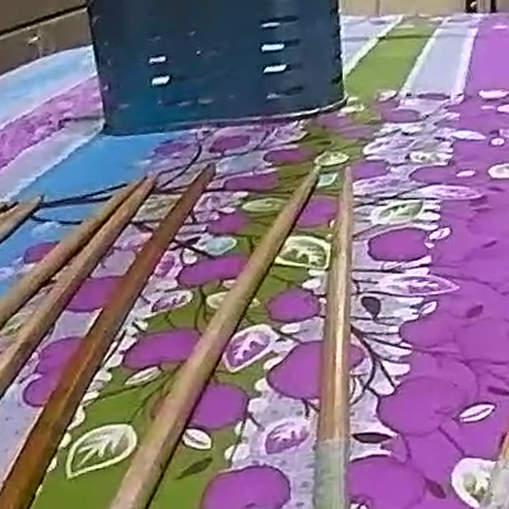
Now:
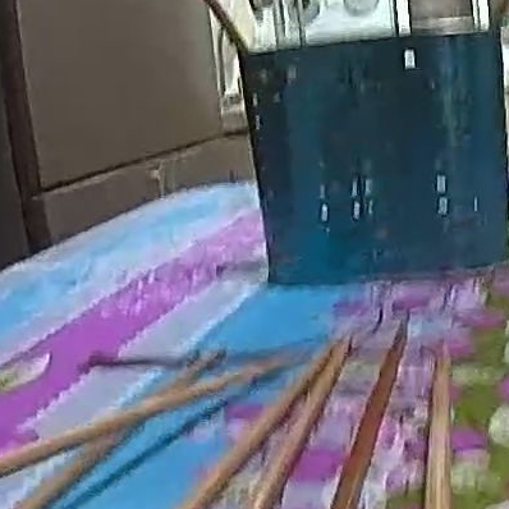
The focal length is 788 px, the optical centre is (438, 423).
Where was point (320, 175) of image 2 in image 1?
[152, 25]
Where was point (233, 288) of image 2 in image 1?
[68, 139]
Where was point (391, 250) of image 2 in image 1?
[218, 94]
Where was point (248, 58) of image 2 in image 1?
out of view
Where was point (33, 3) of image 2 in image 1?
out of view
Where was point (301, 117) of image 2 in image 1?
out of view
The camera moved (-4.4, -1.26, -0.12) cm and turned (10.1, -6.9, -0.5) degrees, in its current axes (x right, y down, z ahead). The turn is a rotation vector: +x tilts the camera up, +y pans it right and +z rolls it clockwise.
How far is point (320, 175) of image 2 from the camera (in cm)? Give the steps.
Same point in image 1: (152, 25)
Lens distortion: too large to triangulate
Estimated depth ≈ 41.9 cm
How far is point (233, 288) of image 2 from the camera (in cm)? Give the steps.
Same point in image 1: (68, 139)
Lens distortion: too large to triangulate
Estimated depth ≈ 46.3 cm
